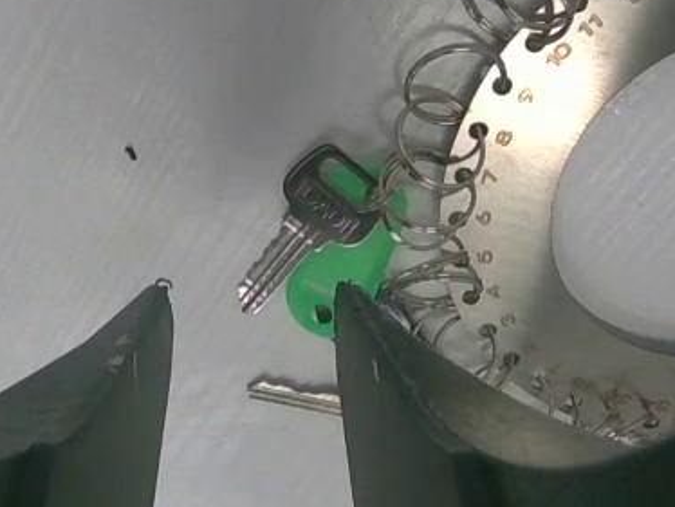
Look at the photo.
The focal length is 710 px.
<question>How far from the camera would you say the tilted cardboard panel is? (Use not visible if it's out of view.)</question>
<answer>not visible</answer>
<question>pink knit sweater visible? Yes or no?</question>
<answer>No.</answer>
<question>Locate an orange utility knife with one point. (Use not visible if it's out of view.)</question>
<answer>not visible</answer>
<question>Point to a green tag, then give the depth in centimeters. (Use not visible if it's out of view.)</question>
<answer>(325, 244), 17.9cm</answer>
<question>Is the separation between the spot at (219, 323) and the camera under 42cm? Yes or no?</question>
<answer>Yes.</answer>
